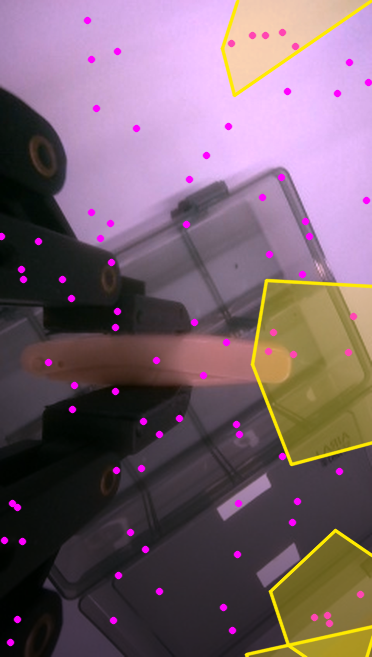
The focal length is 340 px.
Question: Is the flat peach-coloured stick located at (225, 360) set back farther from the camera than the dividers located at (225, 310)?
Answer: No.

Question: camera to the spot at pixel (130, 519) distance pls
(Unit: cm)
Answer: 19.1 centimetres.

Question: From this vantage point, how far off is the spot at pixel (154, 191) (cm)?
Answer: 19.2 centimetres.

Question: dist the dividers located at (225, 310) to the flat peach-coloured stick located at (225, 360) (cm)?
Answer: 12.6 centimetres.

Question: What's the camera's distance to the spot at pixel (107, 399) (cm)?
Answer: 8.0 centimetres.

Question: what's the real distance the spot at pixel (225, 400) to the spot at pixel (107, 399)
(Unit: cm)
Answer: 14.0 centimetres.

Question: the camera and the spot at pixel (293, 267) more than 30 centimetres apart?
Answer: No.

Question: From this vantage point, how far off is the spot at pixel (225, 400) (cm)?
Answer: 21.0 centimetres.

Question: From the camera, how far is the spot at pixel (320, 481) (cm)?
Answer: 23.3 centimetres.

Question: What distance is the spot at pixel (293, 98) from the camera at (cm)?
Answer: 20.7 centimetres.

